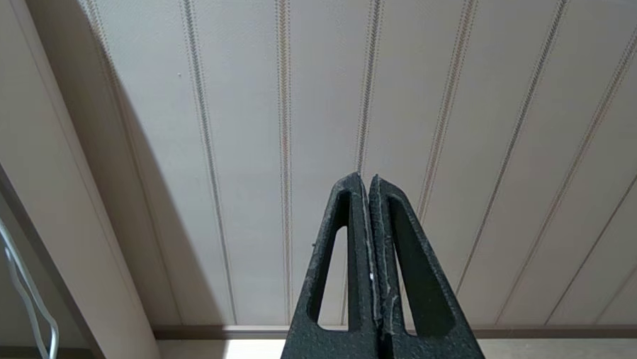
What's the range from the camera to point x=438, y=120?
69.4cm

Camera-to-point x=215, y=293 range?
94.6cm

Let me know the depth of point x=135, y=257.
87.8cm

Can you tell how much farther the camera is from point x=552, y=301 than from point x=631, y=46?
34.2cm

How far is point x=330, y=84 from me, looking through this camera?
65.8cm

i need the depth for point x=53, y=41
62.0cm

